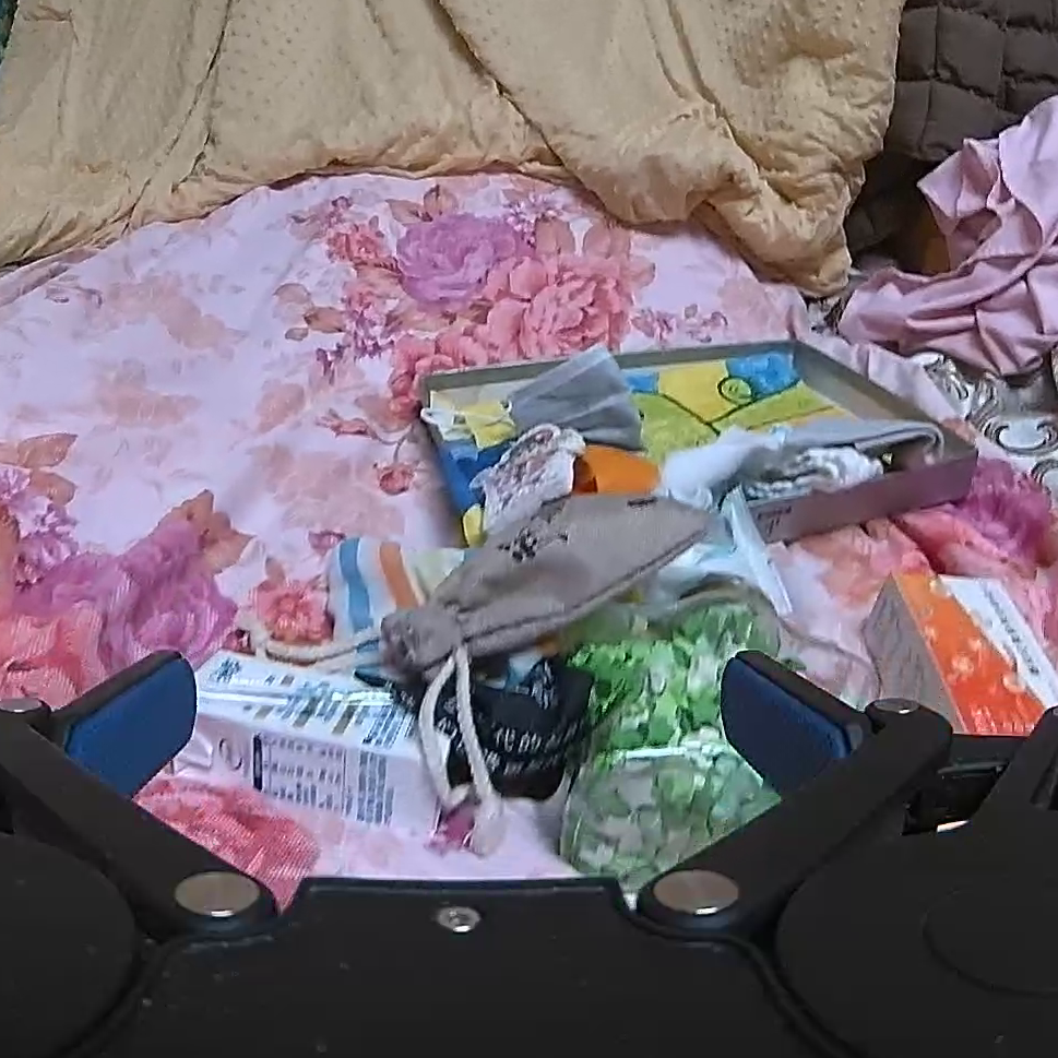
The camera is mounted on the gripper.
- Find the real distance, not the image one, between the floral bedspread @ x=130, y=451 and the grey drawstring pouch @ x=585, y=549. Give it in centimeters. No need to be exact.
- My estimate is 28 cm.
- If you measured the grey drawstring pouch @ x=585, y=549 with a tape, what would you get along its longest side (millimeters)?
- That's around 142 mm.
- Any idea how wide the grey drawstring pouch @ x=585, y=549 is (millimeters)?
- My estimate is 48 mm.
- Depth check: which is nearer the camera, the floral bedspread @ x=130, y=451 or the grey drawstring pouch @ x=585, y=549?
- It's the grey drawstring pouch.
